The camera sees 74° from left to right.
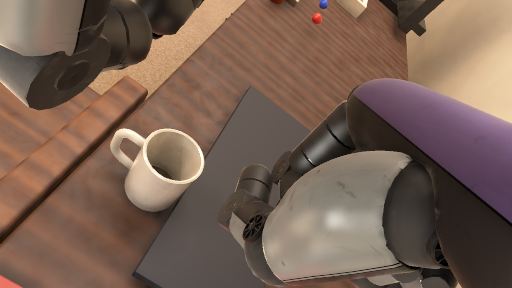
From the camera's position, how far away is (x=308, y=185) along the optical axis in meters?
0.146

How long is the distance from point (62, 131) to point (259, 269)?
1.704 ft

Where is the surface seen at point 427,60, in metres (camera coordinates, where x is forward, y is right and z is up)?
(1.970, 0.995, 0.484)

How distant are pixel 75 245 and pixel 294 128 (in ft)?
1.436

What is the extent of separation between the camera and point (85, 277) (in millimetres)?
368

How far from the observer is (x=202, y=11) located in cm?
220.0

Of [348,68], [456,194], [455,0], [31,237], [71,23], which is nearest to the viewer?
[71,23]

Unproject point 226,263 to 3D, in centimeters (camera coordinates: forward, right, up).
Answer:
(44.6, -3.9, -15.7)

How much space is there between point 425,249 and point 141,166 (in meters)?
0.333

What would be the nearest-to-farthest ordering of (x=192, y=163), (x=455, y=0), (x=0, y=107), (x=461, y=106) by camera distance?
(x=461, y=106), (x=192, y=163), (x=0, y=107), (x=455, y=0)

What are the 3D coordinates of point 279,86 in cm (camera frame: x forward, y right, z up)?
(76.9, 5.3, 13.0)

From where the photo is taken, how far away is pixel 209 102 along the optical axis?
61.8 cm

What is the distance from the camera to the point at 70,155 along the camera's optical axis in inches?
21.77

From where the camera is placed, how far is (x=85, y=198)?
41.2cm

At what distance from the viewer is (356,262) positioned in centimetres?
13.2

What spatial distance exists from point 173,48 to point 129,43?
72.72 inches

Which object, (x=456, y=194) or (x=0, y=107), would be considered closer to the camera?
(x=456, y=194)

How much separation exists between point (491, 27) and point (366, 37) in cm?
82.2

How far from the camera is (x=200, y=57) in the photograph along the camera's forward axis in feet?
2.207

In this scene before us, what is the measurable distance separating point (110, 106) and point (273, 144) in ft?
1.039

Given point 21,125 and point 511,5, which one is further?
point 511,5

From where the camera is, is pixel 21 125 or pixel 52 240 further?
pixel 21 125

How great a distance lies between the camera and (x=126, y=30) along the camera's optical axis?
0.390 feet
